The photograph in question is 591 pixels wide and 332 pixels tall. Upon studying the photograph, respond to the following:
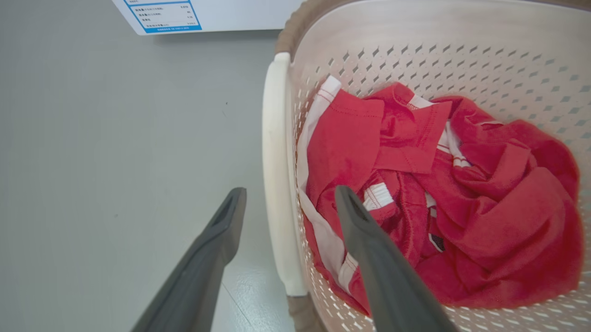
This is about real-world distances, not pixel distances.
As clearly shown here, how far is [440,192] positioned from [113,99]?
1.043ft

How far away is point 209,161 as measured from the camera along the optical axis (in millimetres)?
214

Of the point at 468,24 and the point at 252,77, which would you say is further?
the point at 252,77

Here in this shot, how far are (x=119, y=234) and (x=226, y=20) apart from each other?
22.9 centimetres

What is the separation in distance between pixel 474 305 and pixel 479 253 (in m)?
0.04

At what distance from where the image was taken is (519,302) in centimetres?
15.0

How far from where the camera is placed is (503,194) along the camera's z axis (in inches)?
6.88

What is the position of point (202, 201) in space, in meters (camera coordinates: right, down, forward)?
(-0.084, 0.022, 0.206)

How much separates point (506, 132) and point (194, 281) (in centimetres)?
27.7

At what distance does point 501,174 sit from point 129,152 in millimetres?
324

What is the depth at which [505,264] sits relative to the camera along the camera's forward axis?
0.16 meters

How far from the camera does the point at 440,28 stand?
0.16 metres

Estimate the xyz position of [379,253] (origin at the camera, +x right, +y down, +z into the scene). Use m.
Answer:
(0.028, 0.025, 0.075)

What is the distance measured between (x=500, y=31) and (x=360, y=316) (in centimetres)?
23.1

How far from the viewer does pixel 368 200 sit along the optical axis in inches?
7.28

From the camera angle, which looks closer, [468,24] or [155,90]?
[468,24]

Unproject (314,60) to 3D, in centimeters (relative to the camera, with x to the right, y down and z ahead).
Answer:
(1.2, -7.9, 15.3)

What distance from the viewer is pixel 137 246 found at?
0.19m

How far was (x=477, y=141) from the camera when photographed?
20.6 cm

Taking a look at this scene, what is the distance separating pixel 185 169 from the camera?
211 millimetres

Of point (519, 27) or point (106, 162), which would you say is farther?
point (106, 162)
